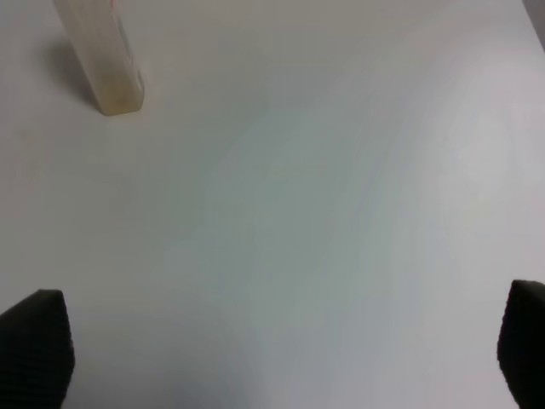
Along the viewing direction, how far away is point 328,116 in mm? Format: JSON

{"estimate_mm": 485}

Can you tell how far point 455,109 is from the camera in mm? Format: JSON

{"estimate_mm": 496}

What's the straight distance from point 436,342 over to point 455,109 in mm? Format: JSON

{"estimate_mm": 235}

Compute the norm of the vector from point 484,86 to point 309,339. Answer in mm. Format: JSON

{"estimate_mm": 317}

